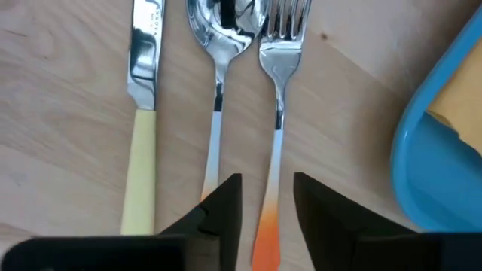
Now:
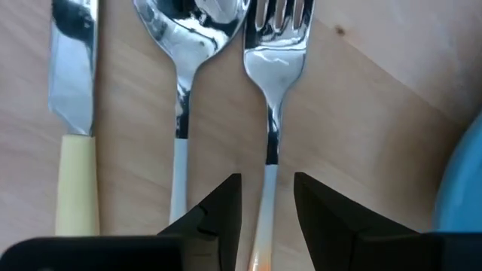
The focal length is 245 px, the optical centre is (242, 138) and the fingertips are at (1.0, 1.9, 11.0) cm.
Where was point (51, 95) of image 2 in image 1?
[128, 82]
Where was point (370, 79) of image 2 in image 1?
[346, 70]
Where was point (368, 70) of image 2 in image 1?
[344, 64]
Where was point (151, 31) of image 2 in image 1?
[200, 38]
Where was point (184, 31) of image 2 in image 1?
[225, 38]
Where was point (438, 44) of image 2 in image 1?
[390, 45]
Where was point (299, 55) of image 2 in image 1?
[296, 53]
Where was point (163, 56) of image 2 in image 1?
[205, 55]
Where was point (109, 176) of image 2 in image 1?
[164, 141]
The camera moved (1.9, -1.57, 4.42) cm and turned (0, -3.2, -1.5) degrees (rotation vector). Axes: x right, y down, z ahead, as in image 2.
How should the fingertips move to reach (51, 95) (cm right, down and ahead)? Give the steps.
In image 1: (128, 82)
Lens distortion: small
Without the rotation = (128, 82) rotated by (0, 3.2, 1.5) degrees = (146, 81)
Parallax in x = 146 - 51 = 95 px
Pixels from centre = 146 - 242 = -96 px
Depth = (focal length * move right - pixels from centre * move ahead) / parallax = (245 * 1.9 - (-96) * 4.42) / 95 = (465.5 - (-424.32)) / 95 = 889.82 / 95 = 9.4 cm
Right of the camera = (x - centre x) * depth / focal length = (51 - 242) * 9.4 / 245 = -7.3 cm
Down from the camera = (y - centre y) * depth / focal length = (95 - 138) * 9.4 / 245 = -1.6 cm
Offset = (right, down, depth) - fingertips = (-7.3, -1.6, 9.4) - (1.0, 1.9, 11.0) = (-8.3, -3.5, -1.6) cm
Is that point where the fingertips would close? no
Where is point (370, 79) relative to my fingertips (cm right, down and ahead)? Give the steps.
In image 1: (346, 70)
Lens distortion: small
Without the rotation = (346, 70) rotated by (0, 3.2, 1.5) degrees = (364, 71)
Parallax in y = 71 - 79 = -8 px, too small to triangulate
Depth by eye: about 10.8 cm
Right of the camera = (x - centre x) * depth / focal length = (370 - 242) * 10.8 / 245 = 5.6 cm
Down from the camera = (y - centre y) * depth / focal length = (79 - 138) * 10.8 / 245 = -2.6 cm
Offset = (right, down, depth) - fingertips = (5.6, -2.6, 10.8) - (1.0, 1.9, 11.0) = (4.6, -4.5, -0.2) cm
Is that point where the fingertips would close? no
